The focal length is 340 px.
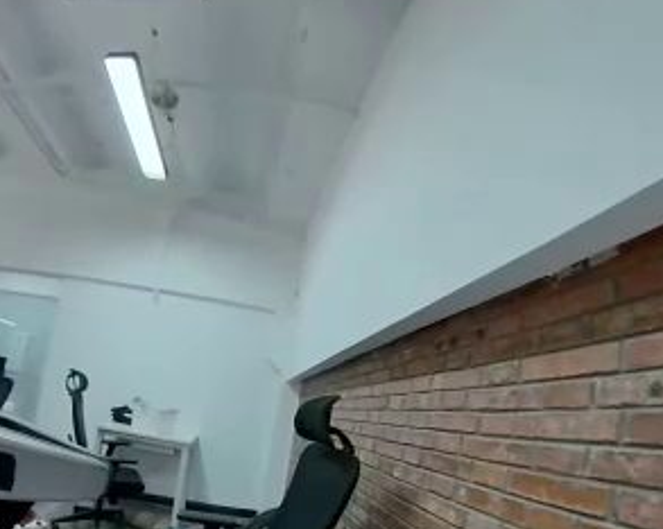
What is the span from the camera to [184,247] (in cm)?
372.2

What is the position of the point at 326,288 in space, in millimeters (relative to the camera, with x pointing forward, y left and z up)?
(2302, 28, -155)

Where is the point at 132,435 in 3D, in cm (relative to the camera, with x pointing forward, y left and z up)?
(239.3, 175.0, -143.3)

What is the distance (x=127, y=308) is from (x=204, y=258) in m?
1.029

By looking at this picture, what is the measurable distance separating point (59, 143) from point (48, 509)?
3801mm

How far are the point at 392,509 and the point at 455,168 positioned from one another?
42.77 inches

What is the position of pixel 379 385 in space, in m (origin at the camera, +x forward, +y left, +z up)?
(1.418, -0.218, -0.512)

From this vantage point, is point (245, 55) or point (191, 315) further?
point (191, 315)

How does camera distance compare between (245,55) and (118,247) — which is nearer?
(245,55)

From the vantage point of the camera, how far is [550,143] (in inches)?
23.81

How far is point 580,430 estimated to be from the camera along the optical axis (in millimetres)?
506

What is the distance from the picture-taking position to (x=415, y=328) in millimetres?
1141

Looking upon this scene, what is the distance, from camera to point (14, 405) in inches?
101.99

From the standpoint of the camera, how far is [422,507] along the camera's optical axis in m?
0.832

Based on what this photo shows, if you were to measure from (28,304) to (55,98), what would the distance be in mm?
2311

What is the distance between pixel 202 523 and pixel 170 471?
214.9 centimetres

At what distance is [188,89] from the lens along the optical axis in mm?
2503

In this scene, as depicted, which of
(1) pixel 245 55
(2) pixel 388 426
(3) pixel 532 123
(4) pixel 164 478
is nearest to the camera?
(3) pixel 532 123

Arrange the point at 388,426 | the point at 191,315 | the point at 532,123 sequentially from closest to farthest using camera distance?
the point at 532,123 → the point at 388,426 → the point at 191,315

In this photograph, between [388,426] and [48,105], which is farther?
[48,105]

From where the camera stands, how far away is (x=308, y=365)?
91.40 inches

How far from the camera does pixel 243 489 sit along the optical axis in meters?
2.930

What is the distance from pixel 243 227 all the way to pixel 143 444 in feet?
8.695
